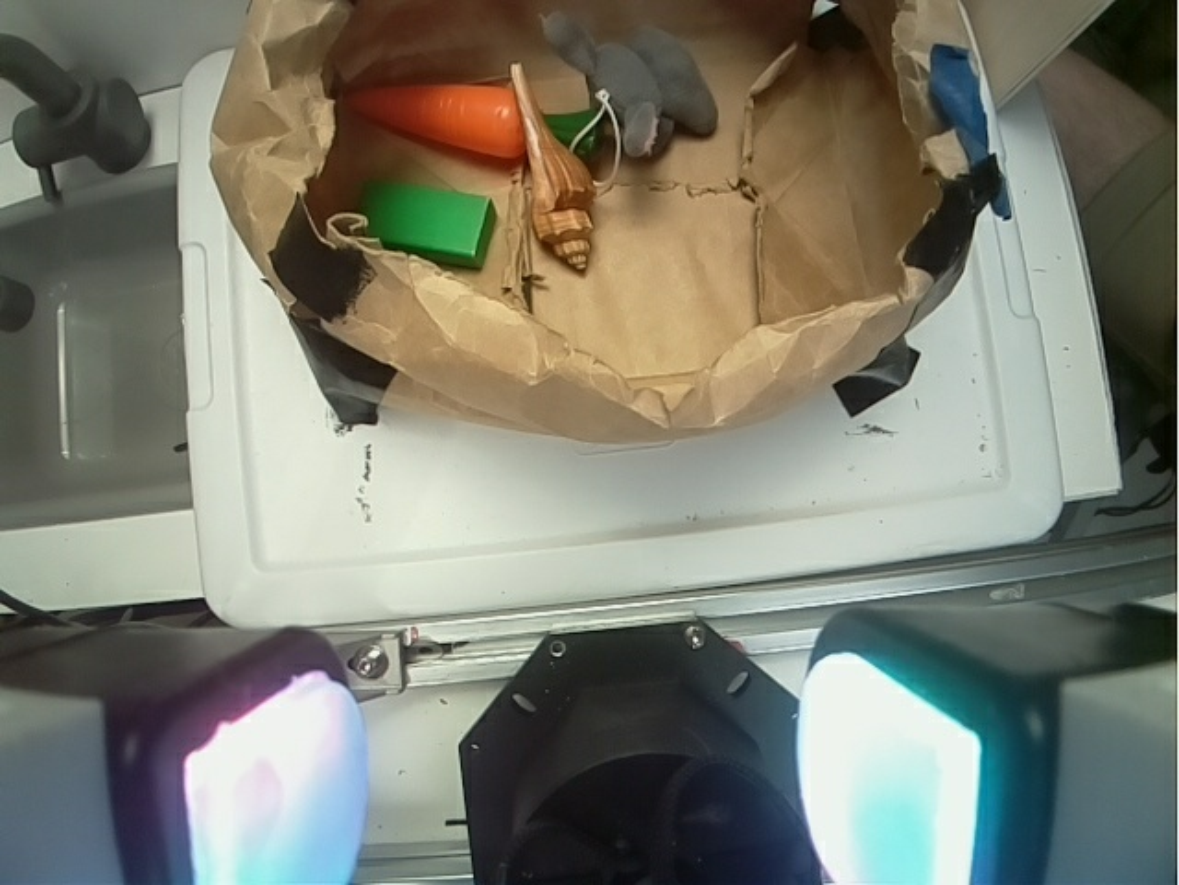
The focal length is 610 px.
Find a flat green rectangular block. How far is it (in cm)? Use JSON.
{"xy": [428, 222], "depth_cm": 27.1}
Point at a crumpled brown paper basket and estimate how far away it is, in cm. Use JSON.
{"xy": [553, 378], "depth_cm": 15.7}
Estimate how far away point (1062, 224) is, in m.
0.281
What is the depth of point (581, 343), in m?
0.277
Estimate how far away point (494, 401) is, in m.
0.175
